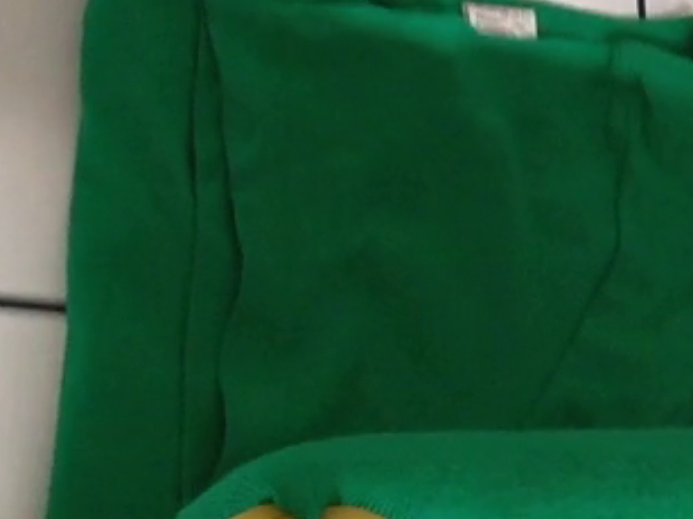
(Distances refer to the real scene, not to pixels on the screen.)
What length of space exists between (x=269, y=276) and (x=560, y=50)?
141 millimetres

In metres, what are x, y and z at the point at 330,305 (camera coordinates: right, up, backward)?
(-0.005, -0.014, -0.266)

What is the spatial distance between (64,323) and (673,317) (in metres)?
0.21

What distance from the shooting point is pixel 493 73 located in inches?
12.08

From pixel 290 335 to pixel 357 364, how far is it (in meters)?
0.02

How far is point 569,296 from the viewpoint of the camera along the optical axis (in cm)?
30.8

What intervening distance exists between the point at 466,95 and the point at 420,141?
24 mm

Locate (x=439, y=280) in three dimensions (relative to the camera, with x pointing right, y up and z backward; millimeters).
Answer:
(29, -7, -285)

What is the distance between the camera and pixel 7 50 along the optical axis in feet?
0.78

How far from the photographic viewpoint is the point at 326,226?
270 mm

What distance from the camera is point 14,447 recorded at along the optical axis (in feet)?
0.74

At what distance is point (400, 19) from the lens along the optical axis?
29.1 centimetres

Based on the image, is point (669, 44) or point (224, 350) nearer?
point (224, 350)

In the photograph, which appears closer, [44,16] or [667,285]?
[44,16]

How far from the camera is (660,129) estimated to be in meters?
0.34

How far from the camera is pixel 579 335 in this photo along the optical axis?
0.31 m

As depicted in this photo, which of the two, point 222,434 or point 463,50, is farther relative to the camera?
point 463,50
